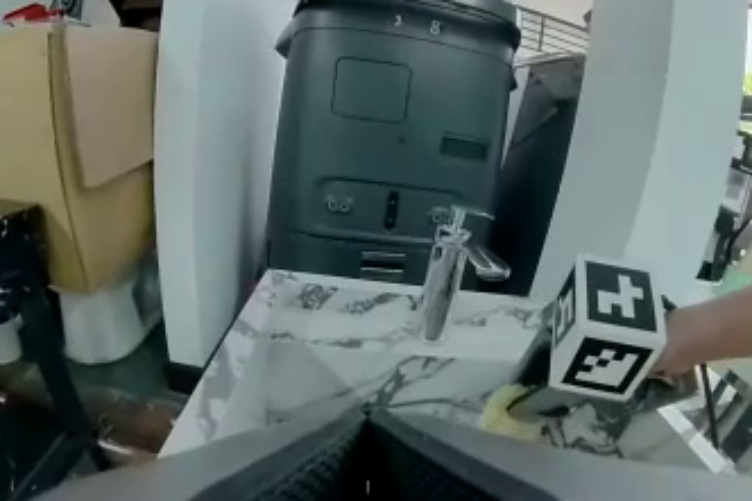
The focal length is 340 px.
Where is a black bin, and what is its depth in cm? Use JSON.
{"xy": [388, 128], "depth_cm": 70.4}
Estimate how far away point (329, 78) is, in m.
0.67
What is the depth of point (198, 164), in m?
0.66
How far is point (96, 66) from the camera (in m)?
0.42
